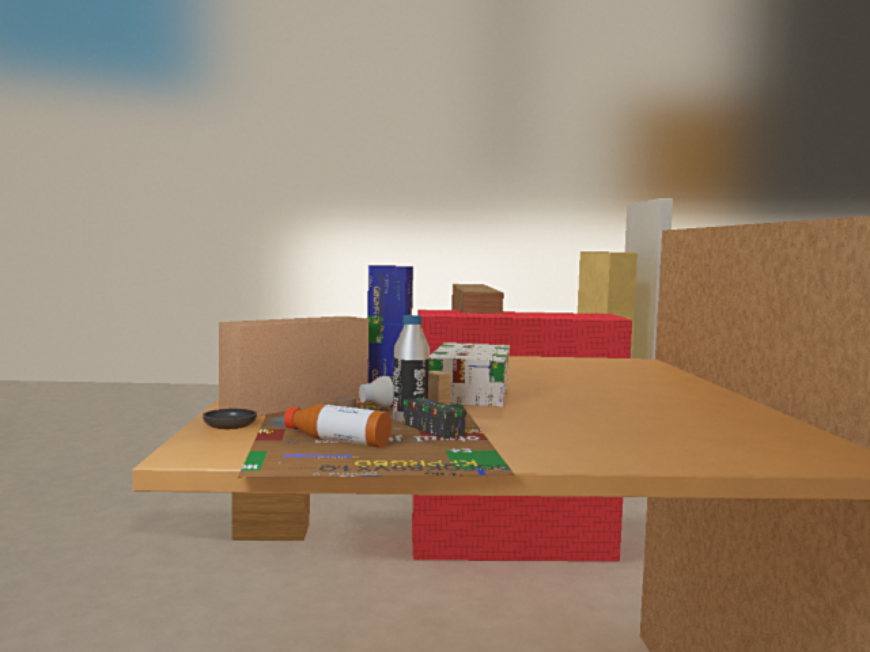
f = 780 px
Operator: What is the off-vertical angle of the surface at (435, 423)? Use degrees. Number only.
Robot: 0
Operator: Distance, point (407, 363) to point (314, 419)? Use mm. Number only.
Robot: 192
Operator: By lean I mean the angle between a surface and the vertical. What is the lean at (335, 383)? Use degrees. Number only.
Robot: 0
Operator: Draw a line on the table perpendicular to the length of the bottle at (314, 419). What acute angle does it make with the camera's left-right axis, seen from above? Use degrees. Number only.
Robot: 67
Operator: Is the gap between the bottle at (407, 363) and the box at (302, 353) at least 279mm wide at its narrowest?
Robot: no
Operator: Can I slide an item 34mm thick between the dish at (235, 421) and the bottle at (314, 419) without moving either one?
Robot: yes
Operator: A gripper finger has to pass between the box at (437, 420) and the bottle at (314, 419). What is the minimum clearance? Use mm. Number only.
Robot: 78
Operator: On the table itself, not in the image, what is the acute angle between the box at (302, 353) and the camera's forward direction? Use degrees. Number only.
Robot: 45
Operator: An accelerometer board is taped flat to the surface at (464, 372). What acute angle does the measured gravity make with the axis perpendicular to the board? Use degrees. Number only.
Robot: 90
